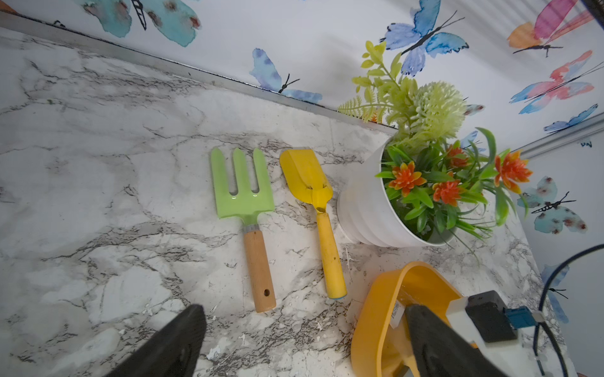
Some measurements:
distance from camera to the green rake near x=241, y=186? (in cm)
roughly 27.4 cm
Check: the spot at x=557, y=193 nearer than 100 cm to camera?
yes
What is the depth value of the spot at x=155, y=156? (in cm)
roughly 25.0 cm
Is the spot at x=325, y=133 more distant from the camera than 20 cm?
yes
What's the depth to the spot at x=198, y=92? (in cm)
roughly 29.9 cm
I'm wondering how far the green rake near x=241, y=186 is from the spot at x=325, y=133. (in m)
roughly 0.179 m
